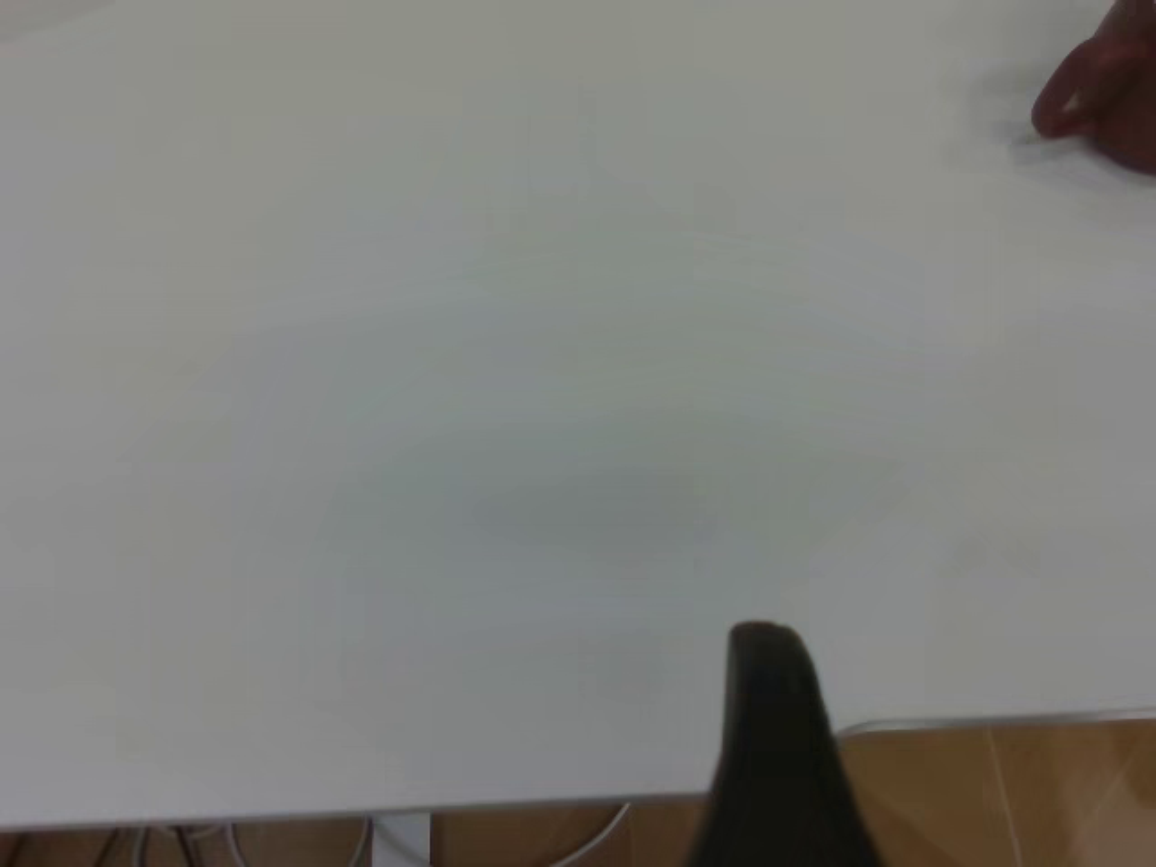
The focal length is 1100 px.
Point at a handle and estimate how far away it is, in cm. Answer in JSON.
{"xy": [1102, 64], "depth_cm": 50.6}
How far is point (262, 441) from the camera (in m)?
0.497
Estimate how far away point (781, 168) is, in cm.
56.0
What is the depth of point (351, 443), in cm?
49.5
